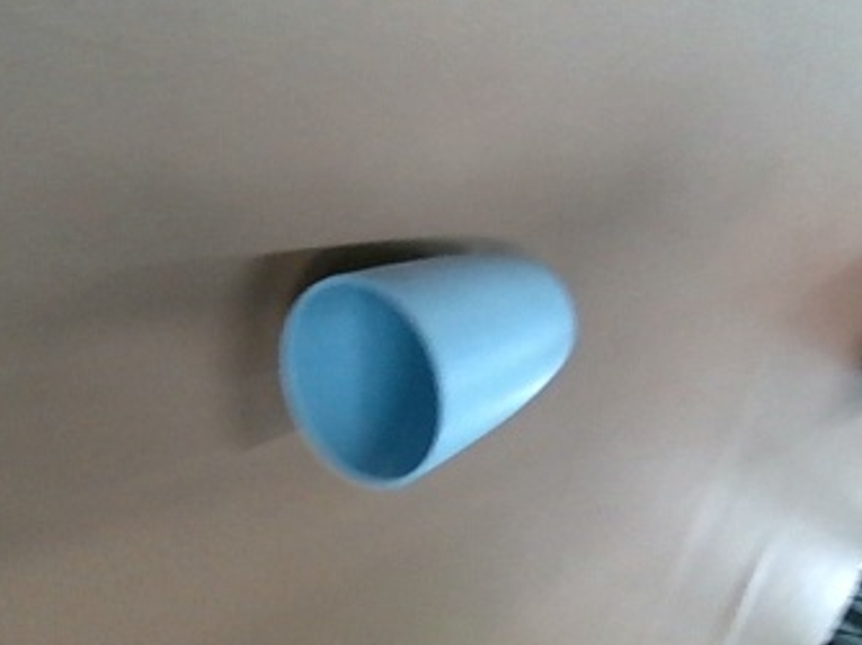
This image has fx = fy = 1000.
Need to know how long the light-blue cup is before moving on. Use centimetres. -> Roughly 11.9 centimetres.
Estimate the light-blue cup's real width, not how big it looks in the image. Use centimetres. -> Roughly 7.1 centimetres.
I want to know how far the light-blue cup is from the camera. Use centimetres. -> Roughly 39.6 centimetres.
